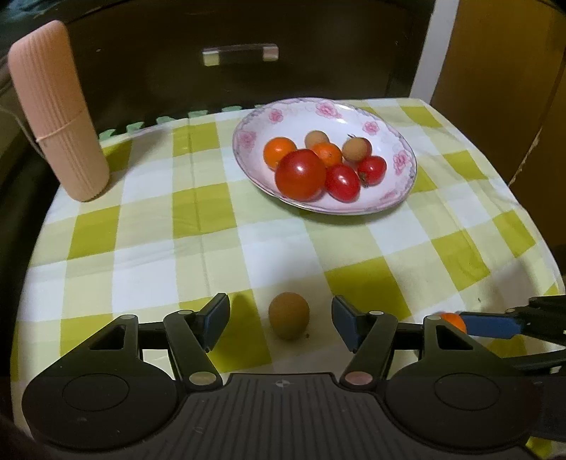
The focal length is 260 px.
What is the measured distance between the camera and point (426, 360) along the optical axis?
0.201 feet

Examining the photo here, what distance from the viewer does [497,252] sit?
0.21m

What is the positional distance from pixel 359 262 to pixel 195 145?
0.687ft

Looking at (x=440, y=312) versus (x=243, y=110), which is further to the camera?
(x=243, y=110)

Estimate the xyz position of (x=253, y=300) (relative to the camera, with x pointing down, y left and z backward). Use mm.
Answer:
(42, 20, -180)

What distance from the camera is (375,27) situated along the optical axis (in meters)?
0.25

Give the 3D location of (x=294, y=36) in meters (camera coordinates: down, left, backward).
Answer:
(-0.249, -0.016, -0.254)

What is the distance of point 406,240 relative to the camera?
0.710ft

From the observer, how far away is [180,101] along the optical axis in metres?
0.29

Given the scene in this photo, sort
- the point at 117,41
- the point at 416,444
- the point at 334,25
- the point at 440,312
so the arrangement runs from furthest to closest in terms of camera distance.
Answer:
the point at 334,25 → the point at 117,41 → the point at 440,312 → the point at 416,444

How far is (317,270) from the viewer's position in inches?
7.76

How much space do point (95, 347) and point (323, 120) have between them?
303mm

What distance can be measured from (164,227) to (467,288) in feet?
0.88

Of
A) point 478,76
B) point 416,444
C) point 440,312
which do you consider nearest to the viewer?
point 416,444

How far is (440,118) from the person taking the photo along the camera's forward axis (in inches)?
13.19

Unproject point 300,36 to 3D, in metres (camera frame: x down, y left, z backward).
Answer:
(-0.249, -0.023, -0.256)

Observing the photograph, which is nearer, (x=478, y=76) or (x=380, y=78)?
(x=380, y=78)

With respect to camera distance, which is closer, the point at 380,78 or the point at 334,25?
the point at 334,25

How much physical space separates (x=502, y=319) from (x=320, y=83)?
0.34m

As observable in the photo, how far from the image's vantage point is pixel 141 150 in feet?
0.87

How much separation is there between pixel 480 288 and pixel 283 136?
0.832 feet

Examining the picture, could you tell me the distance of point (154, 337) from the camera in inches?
3.34

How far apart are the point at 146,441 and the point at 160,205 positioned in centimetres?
21.6
